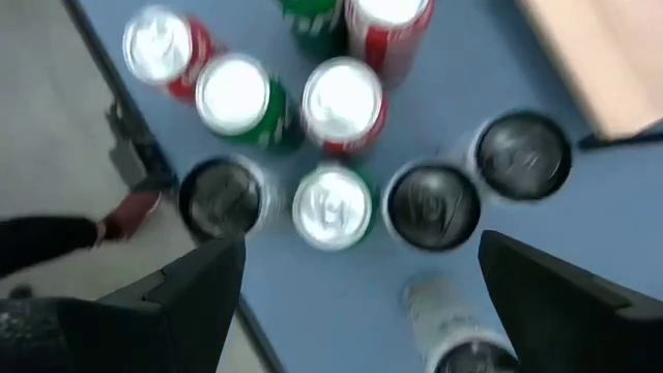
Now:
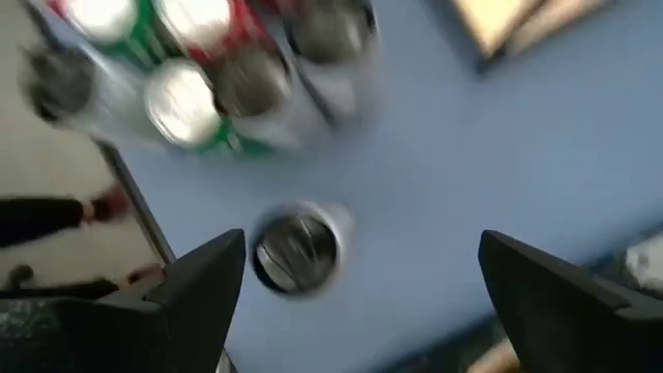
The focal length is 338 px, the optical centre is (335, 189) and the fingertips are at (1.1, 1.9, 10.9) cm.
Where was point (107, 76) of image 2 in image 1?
[262, 186]
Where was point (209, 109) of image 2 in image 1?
[359, 216]
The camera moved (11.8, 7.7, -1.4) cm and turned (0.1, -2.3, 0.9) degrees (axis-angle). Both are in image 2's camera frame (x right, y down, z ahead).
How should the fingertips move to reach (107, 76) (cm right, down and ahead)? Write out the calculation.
In image 1: (262, 186)
Lens distortion: small
With the camera's turn undone = (262, 186) rotated by (-0.1, 2.3, -0.9) degrees = (276, 188)
Disparity in x = 276 - 107 = 169 px
Pixels from centre = 276 - 335 = -59 px
Depth = (focal length * move right - pixels from centre * move ahead) / disparity = (338 * 11.8 - (-59) * (-1.4)) / 169 = (3988.4 - 82.6) / 169 = 3905.8 / 169 = 23.1 cm
Right of the camera ~ -15.9 cm
Down from the camera ~ -7.9 cm
Offset = (right, down, depth) - fingertips = (-15.9, -7.9, 23.1) - (1.1, 1.9, 10.9) = (-17.0, -9.8, 12.2) cm
Would closing now pinch that exact spot? no
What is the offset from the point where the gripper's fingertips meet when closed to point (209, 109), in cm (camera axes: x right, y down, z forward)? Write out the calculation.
In image 1: (359, 216)
Lens distortion: small
With the camera's turn undone = (359, 216) rotated by (-0.1, 2.3, -0.9) degrees = (373, 216)
Disparity in x = 373 - 209 = 164 px
Pixels from centre = 373 - 335 = 38 px
Depth = (focal length * move right - pixels from centre * move ahead) / disparity = (338 * 11.8 - 38 * (-1.4)) / 164 = (3988.4 - (-53.2)) / 164 = 4041.6 / 164 = 24.6 cm
Right of the camera = (x - centre x) * depth / focal length = (209 - 335) * 24.6 / 338 = -9.2 cm
Down from the camera = (y - centre y) * depth / focal length = (109 - 189) * 24.6 / 338 = -5.8 cm
Offset = (right, down, depth) - fingertips = (-9.2, -5.8, 24.6) - (1.1, 1.9, 10.9) = (-10.3, -7.7, 13.7) cm
Would closing now pinch that exact spot? no
